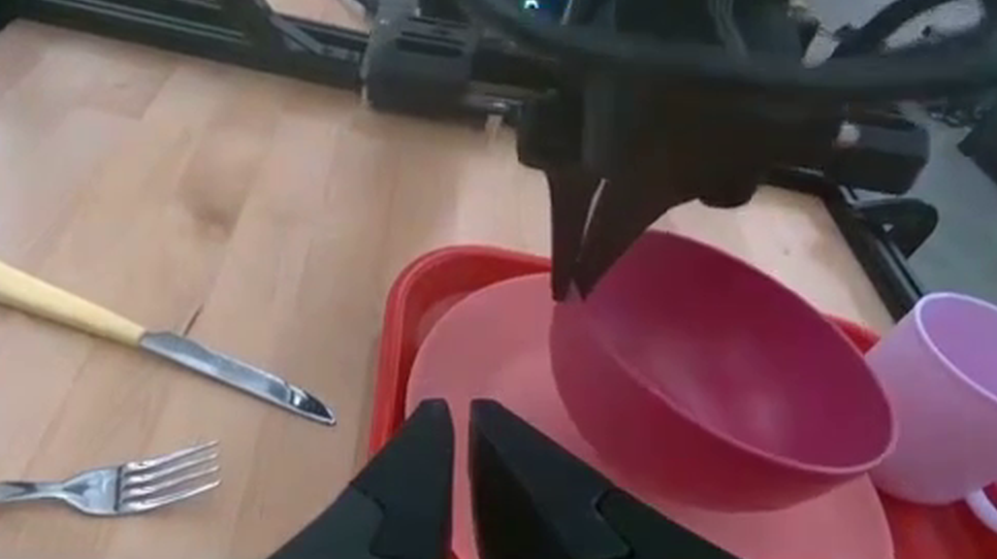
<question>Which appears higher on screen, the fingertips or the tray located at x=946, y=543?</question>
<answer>the fingertips</answer>
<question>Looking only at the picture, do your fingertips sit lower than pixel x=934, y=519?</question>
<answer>no</answer>
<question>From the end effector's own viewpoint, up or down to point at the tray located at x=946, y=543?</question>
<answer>down</answer>
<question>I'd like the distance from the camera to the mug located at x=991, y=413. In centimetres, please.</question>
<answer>30.8</answer>
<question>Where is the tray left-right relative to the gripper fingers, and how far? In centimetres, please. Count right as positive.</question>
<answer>28.2</answer>
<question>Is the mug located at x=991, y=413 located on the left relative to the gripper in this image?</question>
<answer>no</answer>
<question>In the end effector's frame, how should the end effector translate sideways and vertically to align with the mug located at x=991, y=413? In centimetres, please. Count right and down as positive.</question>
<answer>26.3, 8.9</answer>
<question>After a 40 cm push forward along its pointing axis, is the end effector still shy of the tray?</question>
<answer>no</answer>
